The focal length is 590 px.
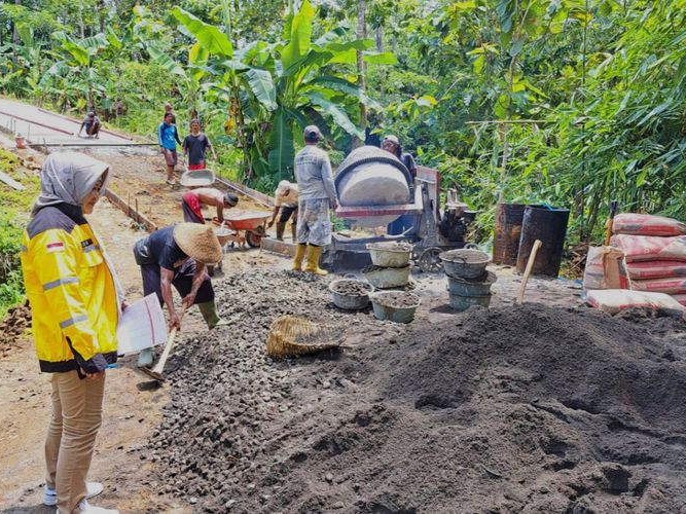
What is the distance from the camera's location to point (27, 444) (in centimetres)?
422

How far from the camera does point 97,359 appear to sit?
2.79 meters

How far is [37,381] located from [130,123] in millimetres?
19164

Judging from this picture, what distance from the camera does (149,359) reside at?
5.14 m

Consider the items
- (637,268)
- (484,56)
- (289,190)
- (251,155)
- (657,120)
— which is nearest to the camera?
(637,268)

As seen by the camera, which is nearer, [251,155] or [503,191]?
[503,191]

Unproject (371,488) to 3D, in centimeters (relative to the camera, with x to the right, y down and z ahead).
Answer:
(15, 123, 313)

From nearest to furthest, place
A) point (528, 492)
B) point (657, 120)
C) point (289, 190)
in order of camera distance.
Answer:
point (528, 492), point (657, 120), point (289, 190)

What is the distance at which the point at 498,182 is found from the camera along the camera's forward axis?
10.8 meters

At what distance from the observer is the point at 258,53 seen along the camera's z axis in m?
13.0

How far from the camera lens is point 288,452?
3.50m

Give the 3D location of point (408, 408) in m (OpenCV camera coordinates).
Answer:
(0.44, 1.01, 3.90)

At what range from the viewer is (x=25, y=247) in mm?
2812

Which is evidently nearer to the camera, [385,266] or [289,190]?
[385,266]

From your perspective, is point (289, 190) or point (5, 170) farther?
point (5, 170)

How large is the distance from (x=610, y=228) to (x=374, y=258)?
8.82 feet

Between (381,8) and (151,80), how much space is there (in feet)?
35.2

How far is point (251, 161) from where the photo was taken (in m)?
14.6

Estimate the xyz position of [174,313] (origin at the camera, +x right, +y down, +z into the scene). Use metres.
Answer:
(-1.41, 0.47, 4.87)

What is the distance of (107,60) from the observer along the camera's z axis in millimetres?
23297

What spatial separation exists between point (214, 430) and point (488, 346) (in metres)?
2.14

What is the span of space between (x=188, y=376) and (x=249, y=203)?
8.22 metres

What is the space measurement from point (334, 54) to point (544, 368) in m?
10.3
